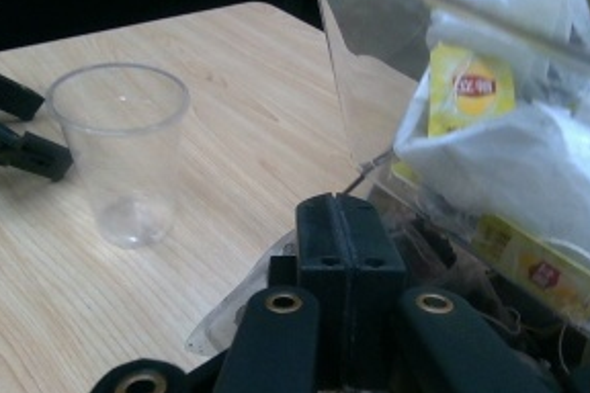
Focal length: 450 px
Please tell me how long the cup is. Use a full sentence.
The physical length of the cup comes to roughly 10.1 cm.
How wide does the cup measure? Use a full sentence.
The width across the cup works out to 5.9 cm.
